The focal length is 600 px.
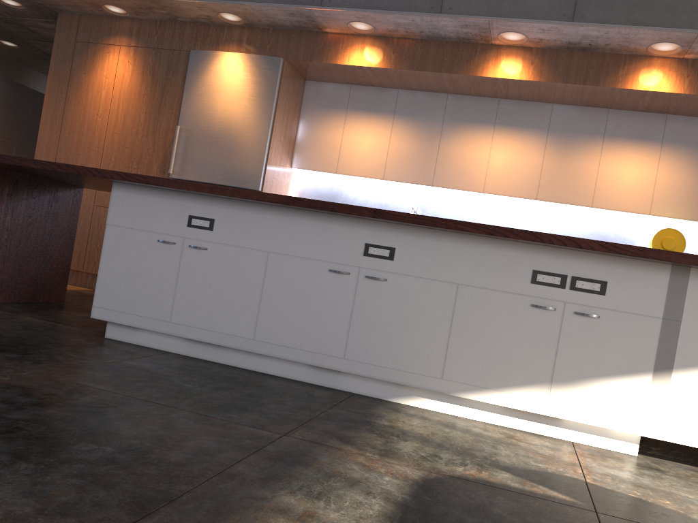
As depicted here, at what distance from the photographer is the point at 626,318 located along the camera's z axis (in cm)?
282

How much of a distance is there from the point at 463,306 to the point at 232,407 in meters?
1.22

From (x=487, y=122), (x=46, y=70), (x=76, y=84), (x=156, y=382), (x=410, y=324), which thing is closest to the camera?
(x=156, y=382)

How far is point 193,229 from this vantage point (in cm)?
337

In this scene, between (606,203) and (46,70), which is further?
(46,70)

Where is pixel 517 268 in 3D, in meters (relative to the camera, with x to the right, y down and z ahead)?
(0.69, -0.03, 2.94)

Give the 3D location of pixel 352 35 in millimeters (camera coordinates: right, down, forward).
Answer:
(-199, -2146, 5415)

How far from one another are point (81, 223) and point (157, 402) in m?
4.31

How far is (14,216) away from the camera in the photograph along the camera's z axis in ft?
13.7

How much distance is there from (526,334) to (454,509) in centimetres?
132

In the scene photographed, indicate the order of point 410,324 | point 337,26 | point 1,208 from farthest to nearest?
point 337,26, point 1,208, point 410,324

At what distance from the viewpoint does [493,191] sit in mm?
5609

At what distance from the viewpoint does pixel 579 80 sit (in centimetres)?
494

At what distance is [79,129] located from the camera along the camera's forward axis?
6063 millimetres

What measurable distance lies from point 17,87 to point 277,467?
7145 mm

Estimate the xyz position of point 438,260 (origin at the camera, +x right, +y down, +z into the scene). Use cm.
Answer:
(32, -7, 304)

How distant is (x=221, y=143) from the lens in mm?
5612

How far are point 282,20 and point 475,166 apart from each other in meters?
2.18

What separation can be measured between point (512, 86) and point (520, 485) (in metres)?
4.00

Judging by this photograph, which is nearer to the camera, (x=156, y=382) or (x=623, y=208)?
(x=156, y=382)

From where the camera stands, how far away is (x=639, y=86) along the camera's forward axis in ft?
15.8

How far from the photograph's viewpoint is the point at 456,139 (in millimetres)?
5707

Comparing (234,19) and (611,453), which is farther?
(234,19)
